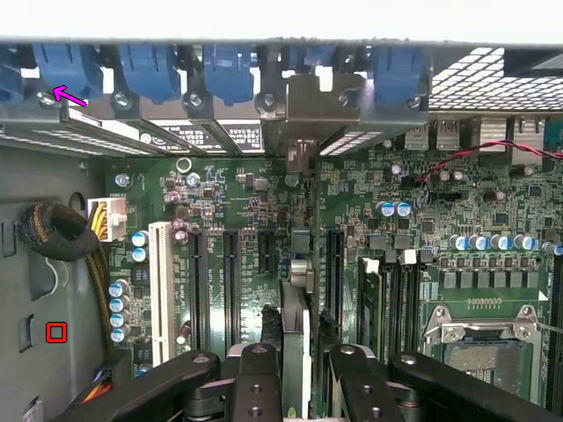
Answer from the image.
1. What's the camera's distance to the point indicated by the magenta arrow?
Around 9.3 cm.
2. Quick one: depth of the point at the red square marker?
Around 17.0 cm.
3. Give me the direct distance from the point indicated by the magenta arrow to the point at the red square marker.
Around 13.0 cm.
